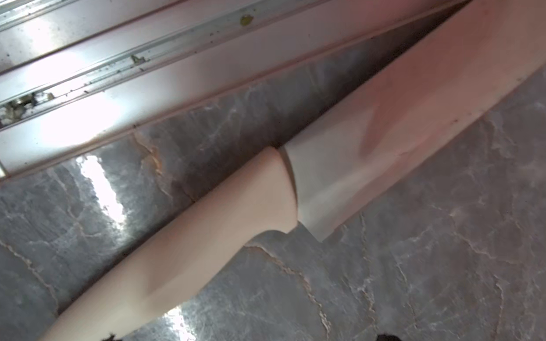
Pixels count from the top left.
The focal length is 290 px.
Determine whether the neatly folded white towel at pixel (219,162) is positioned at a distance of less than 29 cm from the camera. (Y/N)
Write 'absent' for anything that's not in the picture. absent
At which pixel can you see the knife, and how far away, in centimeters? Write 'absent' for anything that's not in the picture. (334,151), 12.2 cm
